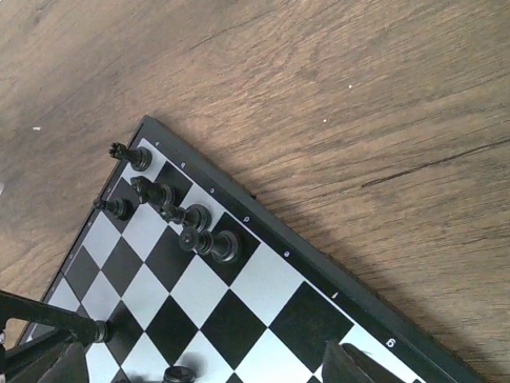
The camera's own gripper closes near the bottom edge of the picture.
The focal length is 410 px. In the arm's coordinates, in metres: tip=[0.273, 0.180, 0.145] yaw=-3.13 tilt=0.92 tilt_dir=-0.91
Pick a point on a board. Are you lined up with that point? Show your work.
Board: at (252, 321)
Going straight down, the gripper lands at: (375, 347)
Offset right in the image ~ -0.057 m
Offset up in the image ~ 0.013 m
Image right, in the arm's axes = (cos(yaw), sin(yaw)) = (cos(-3.13), sin(-3.13)) = (-1.000, -0.012)
Image up, in the arm's axes = (-sin(yaw), cos(yaw)) = (0.012, -1.000)
Move = offset right * image right + offset up * image up = -0.057 * (-1.000, -0.012) + 0.013 * (0.012, -1.000) = (0.057, -0.012) m
New position = tip + move = (0.273, 0.180) + (0.057, -0.012) = (0.330, 0.168) m
Distance to move = sqrt(0.057**2 + (-0.012)**2) = 0.058 m
Lined up (within 0.02 m)? 0.058 >= 0.02, so no
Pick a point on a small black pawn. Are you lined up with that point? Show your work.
Small black pawn: at (140, 157)
Going straight down, the gripper lands at: (375, 347)
Offset right in the image ~ -0.135 m
Offset up in the image ~ 0.123 m
Image right, in the arm's axes = (cos(yaw), sin(yaw)) = (cos(-3.13), sin(-3.13)) = (-1.000, -0.012)
Image up, in the arm's axes = (-sin(yaw), cos(yaw)) = (0.012, -1.000)
Move = offset right * image right + offset up * image up = -0.135 * (-1.000, -0.012) + 0.123 * (0.012, -1.000) = (0.136, -0.121) m
New position = tip + move = (0.273, 0.180) + (0.136, -0.121) = (0.409, 0.059) m
Distance to move = sqrt(0.136**2 + (-0.121)**2) = 0.182 m
Lined up (within 0.02 m)? 0.182 >= 0.02, so no
